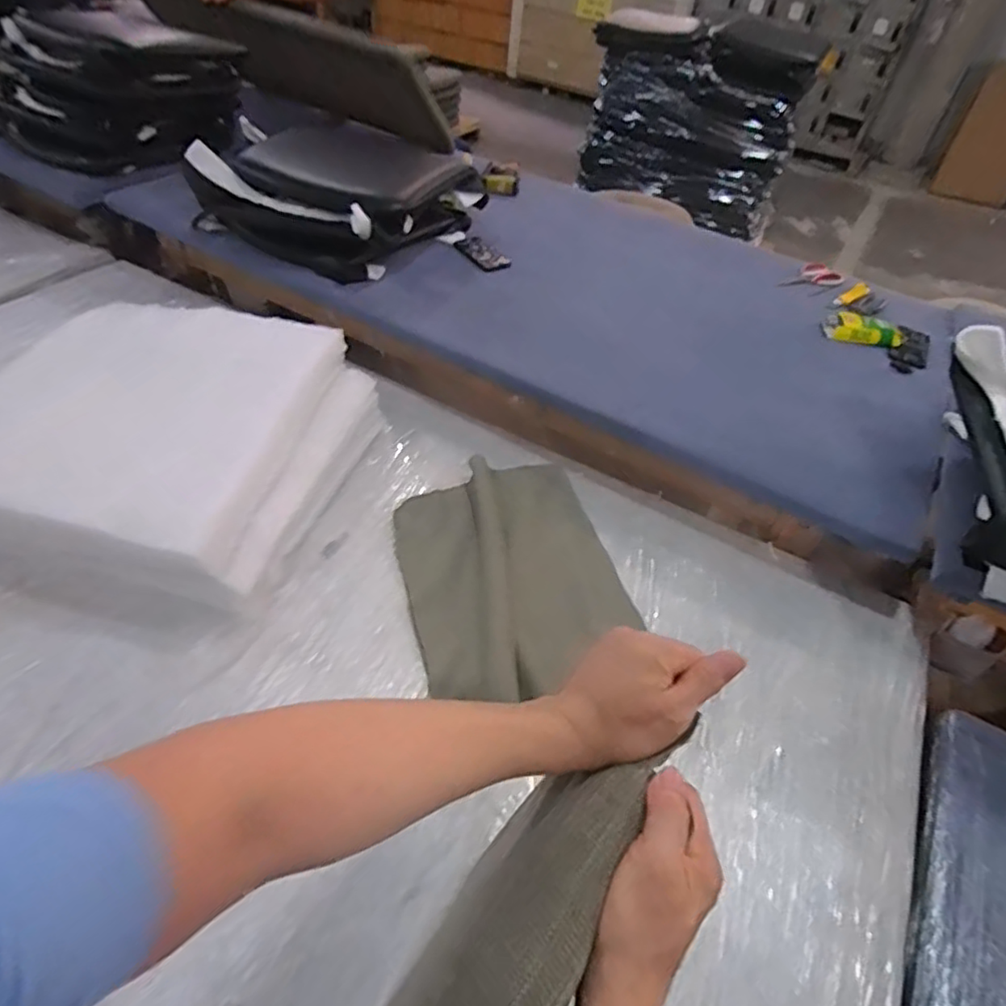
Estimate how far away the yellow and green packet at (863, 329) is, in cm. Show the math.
Edge pixels: (822, 323), (903, 337)
True size: about 19.0 cm
Size in pixels = sqrt((903 - 822)^2 + (337 - 323)^2) = 82 px
Focal length: about 630 px
Distance from the camera = focal length * true size / size in pixels = 630 * 19.0 / 82 = 146.0 cm
